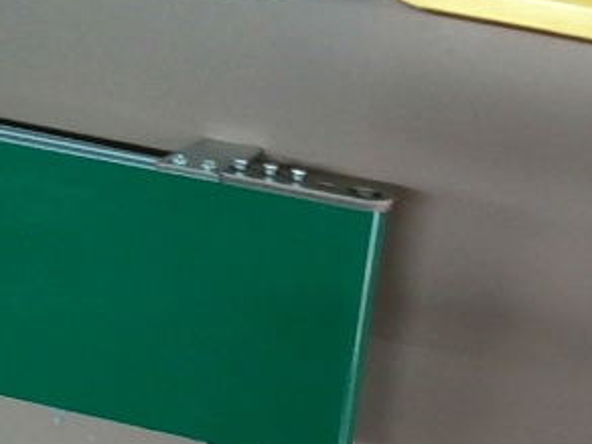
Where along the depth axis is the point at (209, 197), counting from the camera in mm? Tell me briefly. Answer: 394 mm.
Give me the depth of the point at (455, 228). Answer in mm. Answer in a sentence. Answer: It's roughly 432 mm from the lens.
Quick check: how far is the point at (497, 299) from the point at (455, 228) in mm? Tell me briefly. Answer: Roughly 48 mm in a straight line.
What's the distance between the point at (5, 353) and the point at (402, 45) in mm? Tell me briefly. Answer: Estimated: 275 mm.
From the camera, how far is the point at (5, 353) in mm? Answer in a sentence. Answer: The point at (5, 353) sits about 458 mm away.
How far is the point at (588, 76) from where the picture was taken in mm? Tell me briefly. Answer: Roughly 390 mm from the viewpoint.
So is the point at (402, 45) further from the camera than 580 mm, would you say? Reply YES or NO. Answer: NO.
